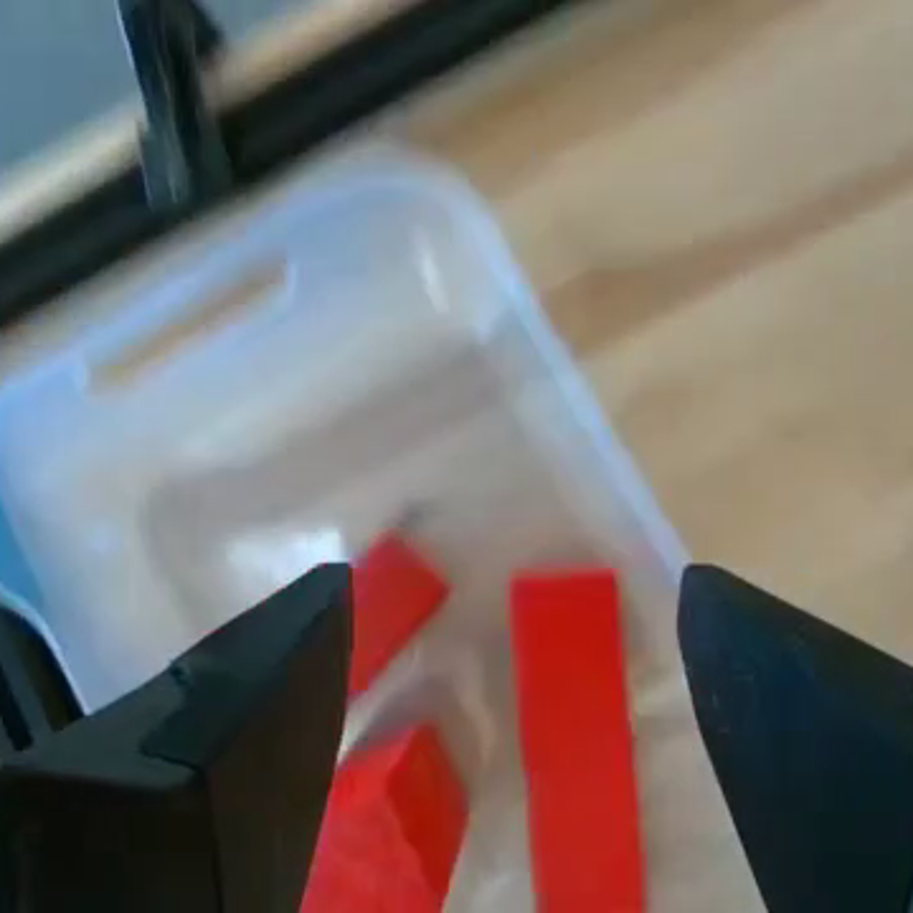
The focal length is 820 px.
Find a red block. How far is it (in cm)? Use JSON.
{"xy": [564, 599], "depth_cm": 21.9}
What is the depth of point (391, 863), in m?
0.176
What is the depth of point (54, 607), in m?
0.253
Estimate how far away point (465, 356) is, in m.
0.245
